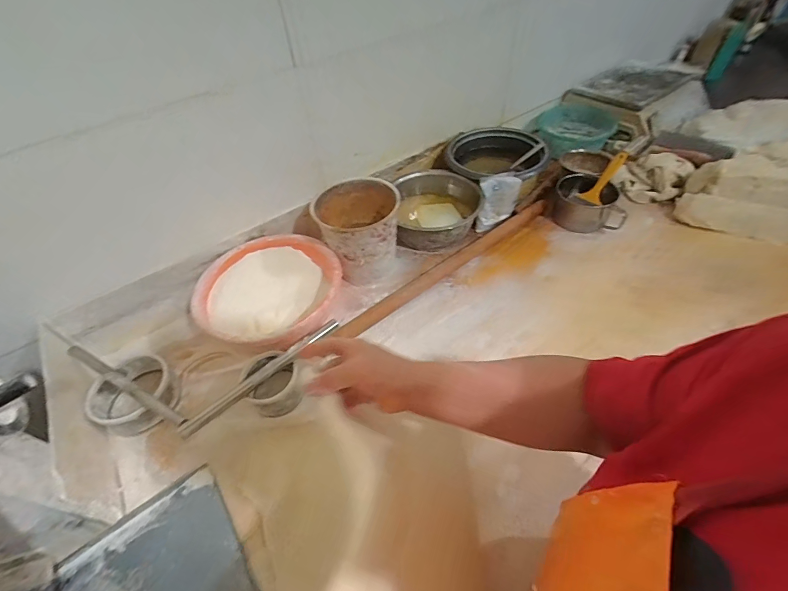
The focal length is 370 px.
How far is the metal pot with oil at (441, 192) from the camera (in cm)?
90.4
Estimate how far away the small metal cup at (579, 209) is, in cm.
88.6
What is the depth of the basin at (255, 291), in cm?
77.0
